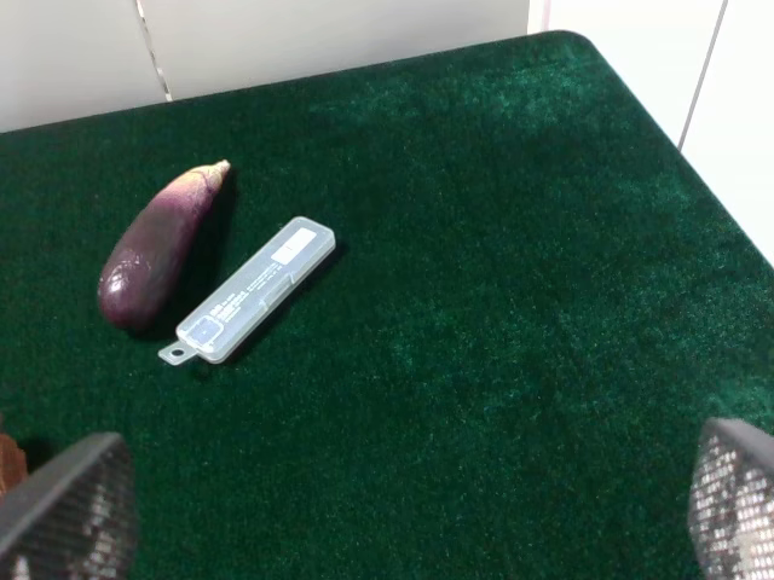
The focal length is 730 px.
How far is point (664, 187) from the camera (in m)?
0.538
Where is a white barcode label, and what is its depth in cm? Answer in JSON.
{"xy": [299, 241], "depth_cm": 50.6}
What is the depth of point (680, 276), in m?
0.483
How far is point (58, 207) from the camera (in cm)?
57.2
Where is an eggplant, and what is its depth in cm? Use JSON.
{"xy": [140, 272], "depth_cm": 46.4}
